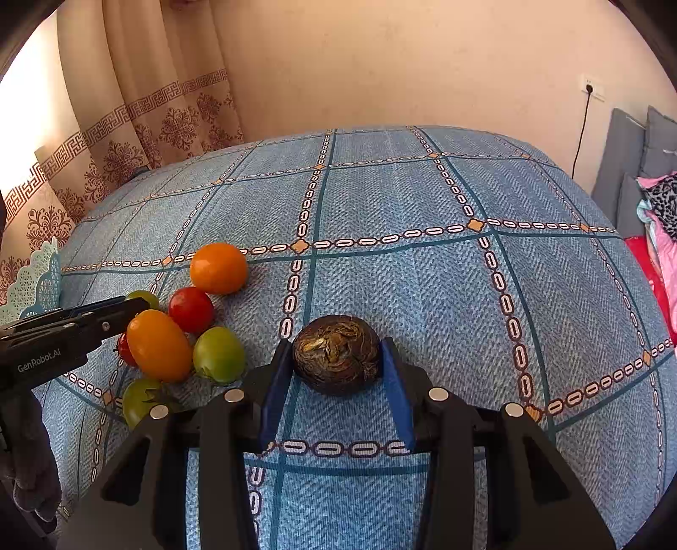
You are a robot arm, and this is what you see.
What's the camera's distance to the dark wrinkled fruit?
Roughly 4.1 inches
Tell me the width of the dark wrinkled fruit in the real world.
Roughly 1.5 inches
